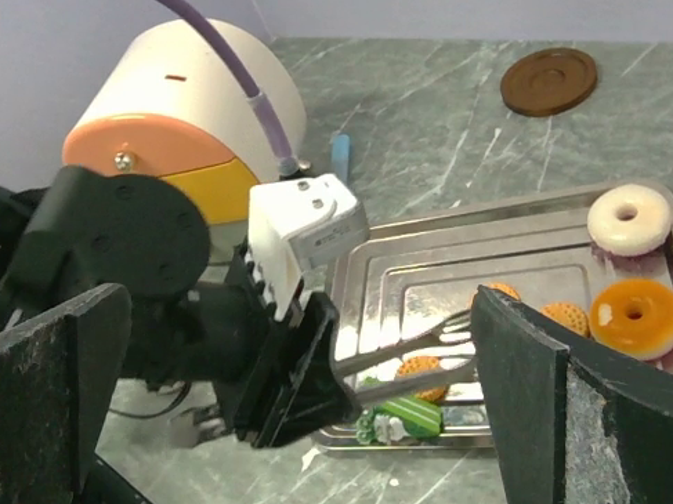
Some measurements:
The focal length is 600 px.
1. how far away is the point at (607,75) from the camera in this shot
About 692 millimetres from the camera.
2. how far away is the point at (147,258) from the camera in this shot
About 238 millimetres from the camera.
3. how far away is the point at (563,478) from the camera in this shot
About 95 millimetres from the camera.
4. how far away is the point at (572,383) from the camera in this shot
About 91 millimetres from the camera.
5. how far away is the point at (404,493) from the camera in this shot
About 510 millimetres from the camera.
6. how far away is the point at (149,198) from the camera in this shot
About 248 millimetres from the camera.
